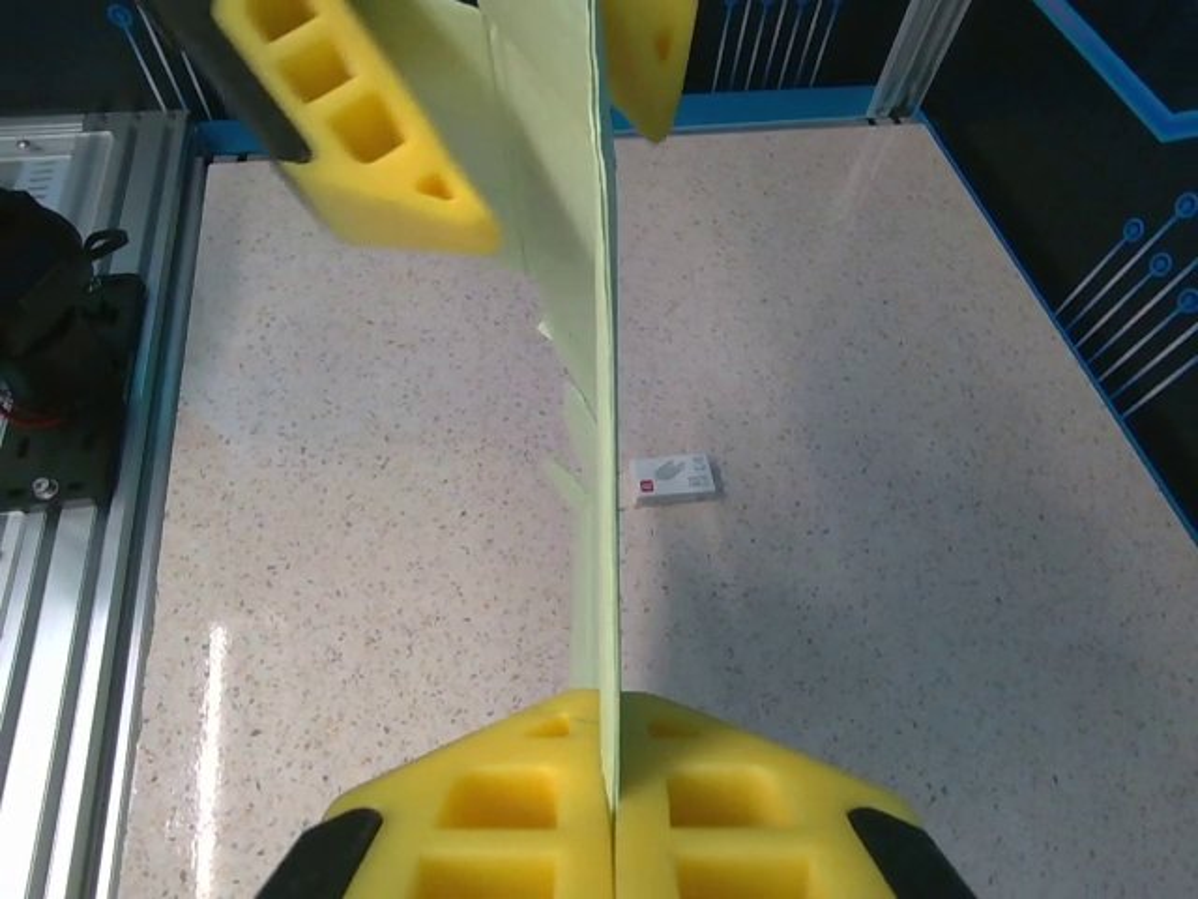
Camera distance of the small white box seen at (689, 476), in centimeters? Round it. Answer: 50
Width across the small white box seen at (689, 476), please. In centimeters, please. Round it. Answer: 3
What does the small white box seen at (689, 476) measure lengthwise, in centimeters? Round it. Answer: 6
